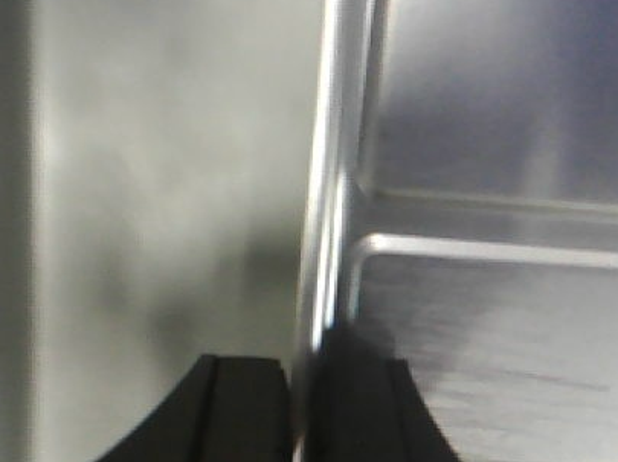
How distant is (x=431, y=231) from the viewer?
124mm

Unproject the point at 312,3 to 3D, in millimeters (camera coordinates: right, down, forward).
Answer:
(0, -39, 131)

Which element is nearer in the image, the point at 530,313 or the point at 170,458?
the point at 170,458

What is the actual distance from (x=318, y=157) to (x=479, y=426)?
0.180 feet

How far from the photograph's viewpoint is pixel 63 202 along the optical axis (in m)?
0.144

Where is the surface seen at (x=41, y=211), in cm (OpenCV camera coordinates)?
(-5.1, -0.4, 14.4)

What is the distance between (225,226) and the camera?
146 millimetres

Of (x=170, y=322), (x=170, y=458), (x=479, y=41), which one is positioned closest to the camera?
(x=170, y=458)

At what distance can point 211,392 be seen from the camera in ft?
0.332

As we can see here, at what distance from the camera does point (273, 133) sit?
0.465 feet

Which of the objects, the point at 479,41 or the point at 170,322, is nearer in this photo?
the point at 479,41

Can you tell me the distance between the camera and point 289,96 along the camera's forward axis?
140 mm

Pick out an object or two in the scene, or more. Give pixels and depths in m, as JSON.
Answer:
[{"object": "tray", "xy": [580, 299], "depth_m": 0.129}]

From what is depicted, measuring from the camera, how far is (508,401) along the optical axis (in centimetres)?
13.2

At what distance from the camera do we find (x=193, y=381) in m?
0.104

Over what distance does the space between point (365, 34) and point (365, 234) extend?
0.103 ft
